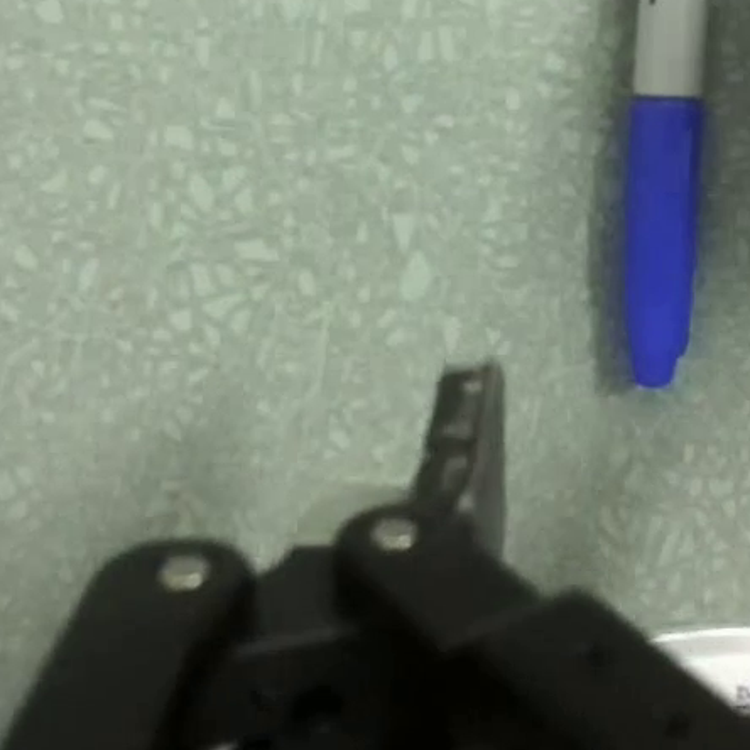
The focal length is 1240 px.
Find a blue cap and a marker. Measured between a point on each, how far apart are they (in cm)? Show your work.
Blue cap: at (663, 119), depth ~ 21.3 cm
Marker: at (663, 190), depth ~ 21.4 cm
Difference across the image ~ 1.2 cm
Depth difference = 21.4 - 21.3 = 0.1 cm
Distance = sqrt(difference across the image**2 + depth difference**2) = sqrt(1.2**2 + 0.1**2) = 1.2 cm
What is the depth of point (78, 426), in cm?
21.1
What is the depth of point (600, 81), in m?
0.219
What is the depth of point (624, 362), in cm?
22.8
